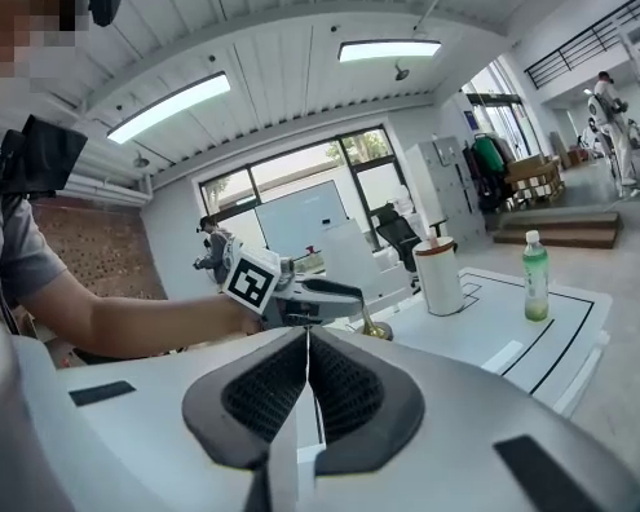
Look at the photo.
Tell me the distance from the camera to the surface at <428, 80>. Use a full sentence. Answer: The distance from the camera to the surface at <428, 80> is 2.40 m.
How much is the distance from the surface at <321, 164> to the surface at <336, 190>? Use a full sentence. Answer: The surface at <321, 164> and the surface at <336, 190> are 0.84 m apart.
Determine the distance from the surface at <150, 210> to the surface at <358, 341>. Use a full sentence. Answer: Taking depth into account, the surface at <150, 210> and the surface at <358, 341> are 3.95 m apart.
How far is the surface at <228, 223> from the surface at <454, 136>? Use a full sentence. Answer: Taking depth into account, the surface at <228, 223> and the surface at <454, 136> are 4.21 m apart.
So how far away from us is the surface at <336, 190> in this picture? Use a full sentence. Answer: Relative to the camera, the surface at <336, 190> sits at a depth of 2.68 m.
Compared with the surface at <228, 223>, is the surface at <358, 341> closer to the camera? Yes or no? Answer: Yes.
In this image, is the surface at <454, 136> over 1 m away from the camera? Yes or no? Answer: Yes.
